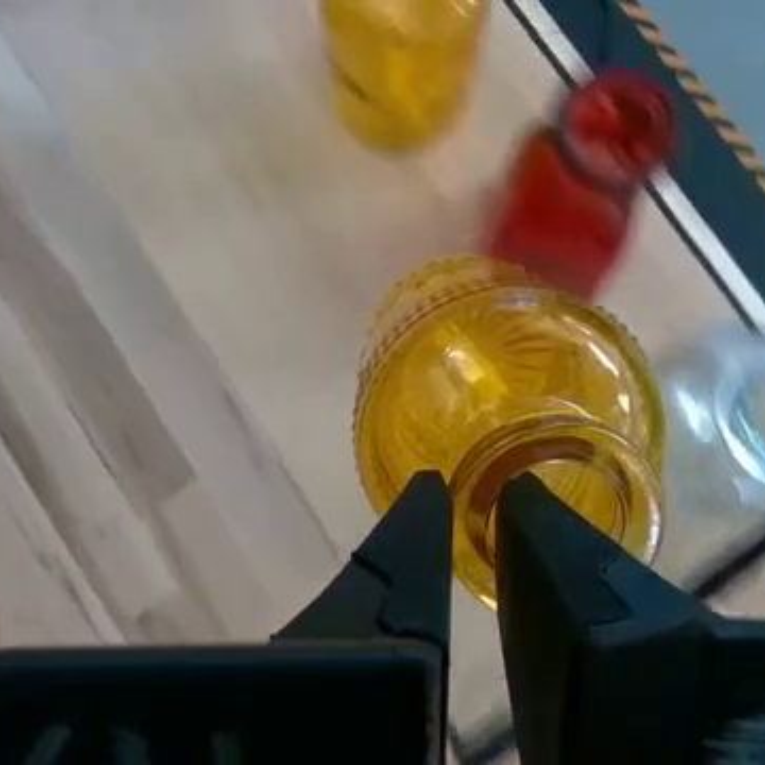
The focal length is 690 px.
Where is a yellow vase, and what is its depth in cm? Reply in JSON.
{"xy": [400, 41], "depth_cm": 23.4}
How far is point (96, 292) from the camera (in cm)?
43.6
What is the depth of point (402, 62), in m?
0.242
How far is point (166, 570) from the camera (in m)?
0.415
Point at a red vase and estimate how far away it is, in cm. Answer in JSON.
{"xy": [585, 162], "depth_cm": 19.2}
